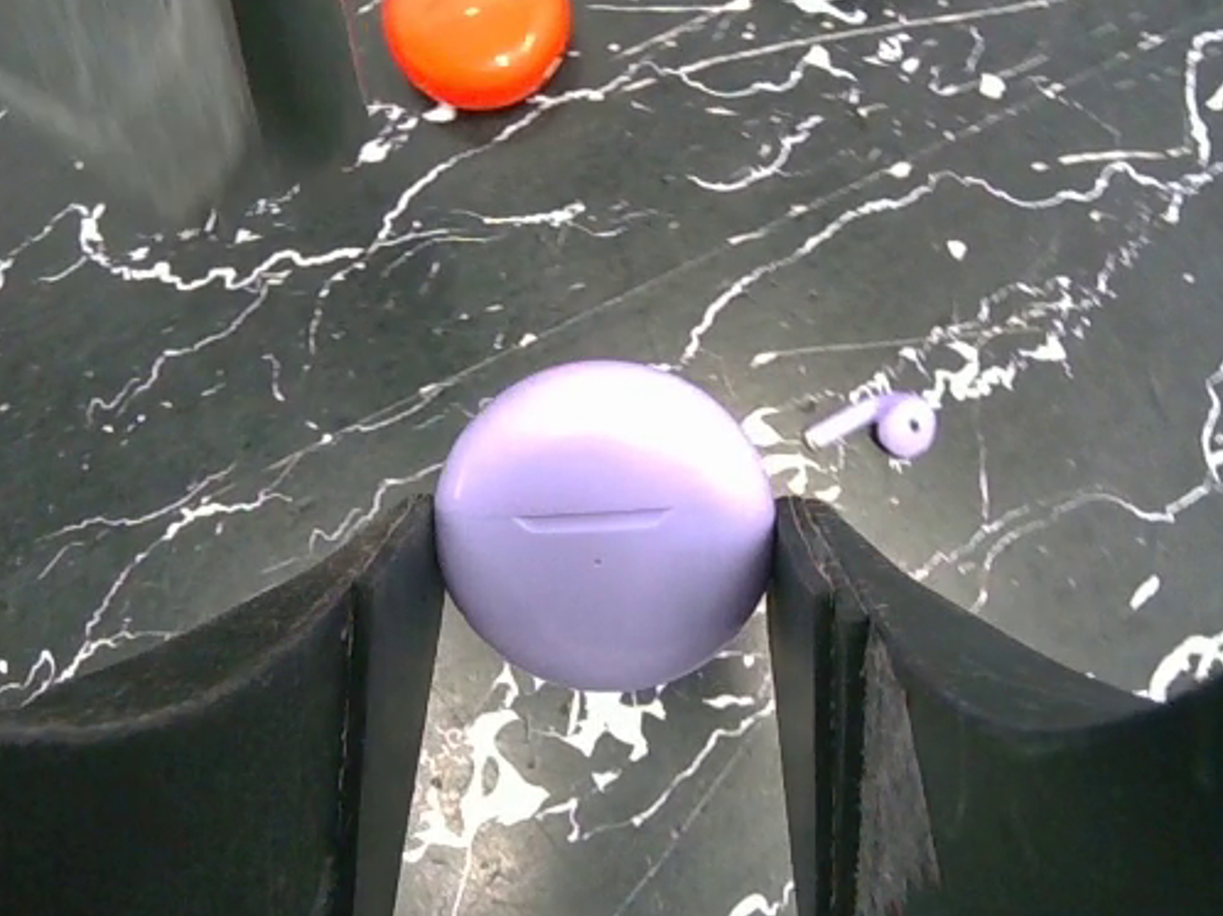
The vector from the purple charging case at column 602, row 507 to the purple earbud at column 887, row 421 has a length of 13.3 centimeters.
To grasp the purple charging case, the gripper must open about 4.7 centimeters.
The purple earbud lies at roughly 24.5 centimeters from the camera.
